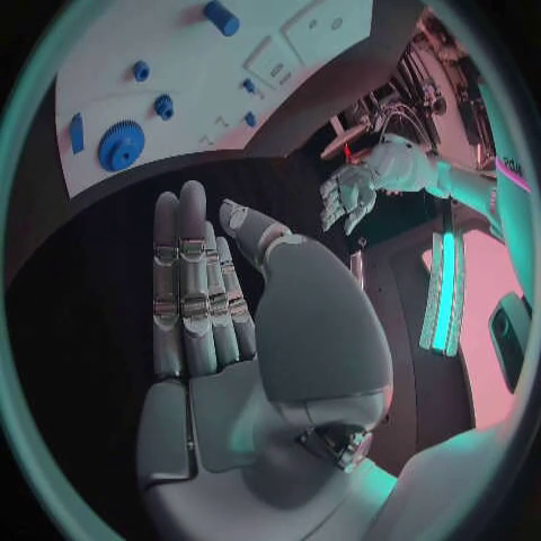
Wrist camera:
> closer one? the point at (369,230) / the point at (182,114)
Closer: the point at (182,114)
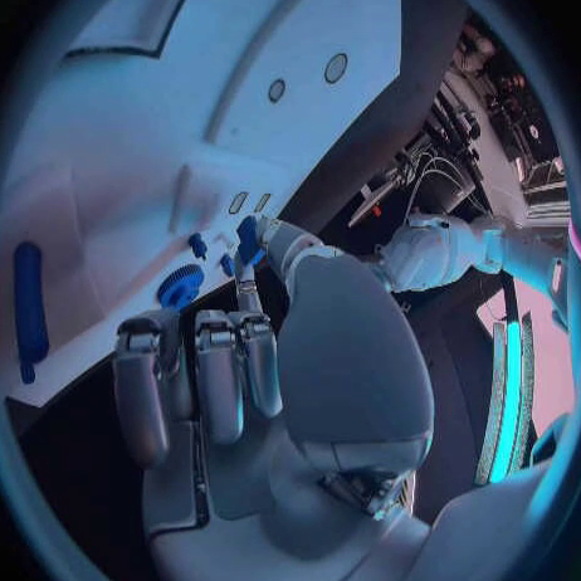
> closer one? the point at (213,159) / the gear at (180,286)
Closer: the point at (213,159)
